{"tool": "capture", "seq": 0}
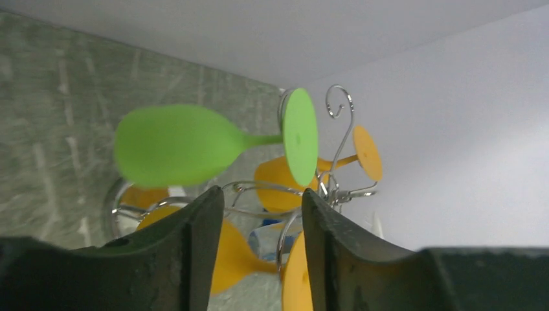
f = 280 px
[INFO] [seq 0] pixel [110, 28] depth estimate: 0.427 m.
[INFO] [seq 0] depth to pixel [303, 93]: 0.217 m.
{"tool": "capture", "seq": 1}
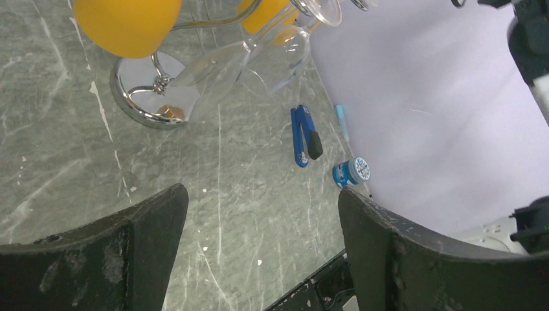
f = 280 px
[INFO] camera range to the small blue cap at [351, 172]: 0.671 m.
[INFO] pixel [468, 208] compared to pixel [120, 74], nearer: Pixel [120, 74].
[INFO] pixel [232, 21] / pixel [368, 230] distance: 0.340 m.
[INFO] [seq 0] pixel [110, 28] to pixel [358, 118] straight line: 0.640 m.
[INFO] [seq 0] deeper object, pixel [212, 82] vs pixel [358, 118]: Pixel [358, 118].
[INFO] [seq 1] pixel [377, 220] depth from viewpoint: 0.095 m.
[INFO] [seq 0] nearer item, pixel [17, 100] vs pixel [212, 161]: Pixel [212, 161].
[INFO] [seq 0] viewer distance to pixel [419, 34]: 0.643 m.
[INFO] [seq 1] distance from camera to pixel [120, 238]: 0.084 m.
